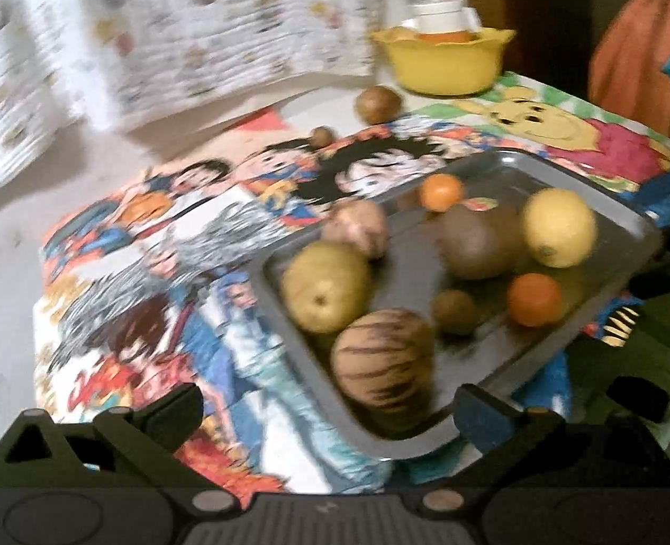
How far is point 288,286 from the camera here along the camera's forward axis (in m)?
0.231

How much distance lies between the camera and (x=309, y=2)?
458mm

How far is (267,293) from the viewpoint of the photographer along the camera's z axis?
0.887 ft

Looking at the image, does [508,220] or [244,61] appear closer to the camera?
[508,220]

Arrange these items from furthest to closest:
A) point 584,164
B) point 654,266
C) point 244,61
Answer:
point 244,61 → point 584,164 → point 654,266

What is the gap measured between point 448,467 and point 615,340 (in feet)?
0.460

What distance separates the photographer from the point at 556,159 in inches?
13.74

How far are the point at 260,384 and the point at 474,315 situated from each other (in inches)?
5.40

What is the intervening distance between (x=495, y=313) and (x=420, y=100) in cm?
42.2

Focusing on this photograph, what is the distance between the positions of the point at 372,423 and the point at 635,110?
0.814 metres

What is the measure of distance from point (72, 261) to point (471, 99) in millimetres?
581

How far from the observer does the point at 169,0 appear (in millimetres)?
357

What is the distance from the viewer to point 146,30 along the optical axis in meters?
0.353

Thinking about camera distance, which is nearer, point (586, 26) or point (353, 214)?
point (353, 214)

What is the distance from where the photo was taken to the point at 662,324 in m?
0.201

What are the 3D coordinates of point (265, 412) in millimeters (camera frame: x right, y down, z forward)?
(-41, 82, 218)

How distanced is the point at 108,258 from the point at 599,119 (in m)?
0.657

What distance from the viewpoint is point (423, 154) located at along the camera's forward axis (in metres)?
0.415

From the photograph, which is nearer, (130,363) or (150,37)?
(130,363)

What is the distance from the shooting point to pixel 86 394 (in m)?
0.224

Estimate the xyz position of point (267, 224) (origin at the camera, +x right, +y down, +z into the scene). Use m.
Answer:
(-0.062, -0.044, 0.357)

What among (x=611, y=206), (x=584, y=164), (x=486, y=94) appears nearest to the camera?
(x=611, y=206)

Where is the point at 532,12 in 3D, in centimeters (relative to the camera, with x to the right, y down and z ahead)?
(37.6, -50.0, 55.6)
